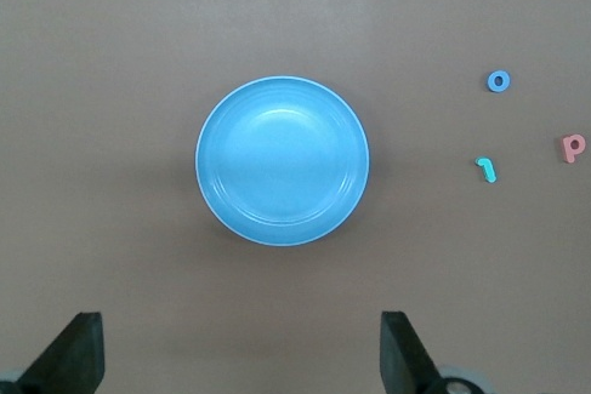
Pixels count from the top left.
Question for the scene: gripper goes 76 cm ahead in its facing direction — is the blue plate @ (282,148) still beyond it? No
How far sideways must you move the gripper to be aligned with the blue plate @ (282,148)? 2 cm right
